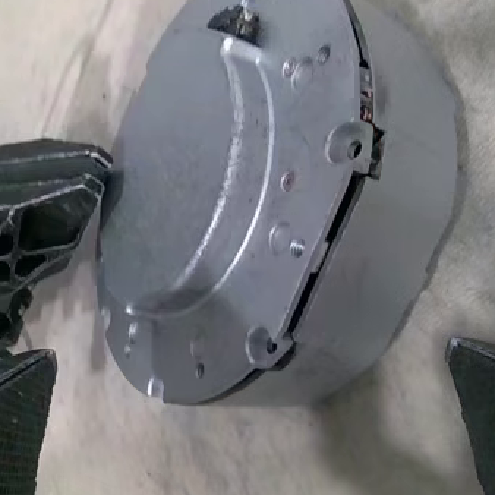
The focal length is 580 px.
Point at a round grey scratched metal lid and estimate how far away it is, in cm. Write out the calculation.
Position in the image: (239, 286)
Endpoints: (190, 403), (349, 12)
Apparent span = sqrt((349 - 190)^2 + (403 - 12)^2) = 422 px
Actual span: about 7.5 cm
Distance = focal length * actual span / apparent span = 580 * 7.5 / 422 = 10.3 cm
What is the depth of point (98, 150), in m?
0.144
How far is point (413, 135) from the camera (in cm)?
9.9
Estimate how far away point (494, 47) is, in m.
0.105
